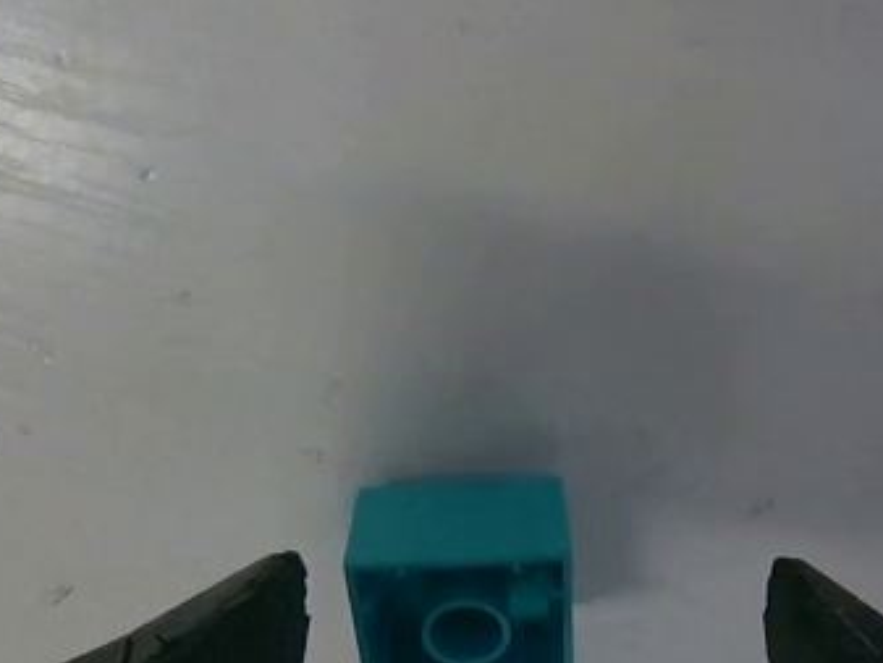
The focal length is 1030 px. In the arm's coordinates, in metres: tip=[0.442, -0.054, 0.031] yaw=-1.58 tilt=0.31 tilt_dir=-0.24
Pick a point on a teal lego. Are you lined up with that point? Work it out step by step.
Teal lego: at (462, 596)
Spot straight below the gripper: (530, 577)
Offset right in the image ~ -0.010 m
Offset up in the image ~ -0.001 m
Image right, in the arm's axes = (cos(yaw), sin(yaw)) = (cos(-1.58), sin(-1.58)) = (-0.009, -1.000)
Image up, in the arm's axes = (-sin(yaw), cos(yaw)) = (1.000, -0.009)
Move = offset right * image right + offset up * image up = -0.010 * (-0.009, -1.000) + (-0.001) * (1.000, -0.009) = (-0.001, 0.010) m
New position = tip + move = (0.442, -0.054) + (-0.001, 0.010) = (0.441, -0.044) m
Distance to move = sqrt((-0.001)**2 + 0.010**2) = 0.010 m
Lined up (within 0.02 m)? 0.010 < 0.02, so yes
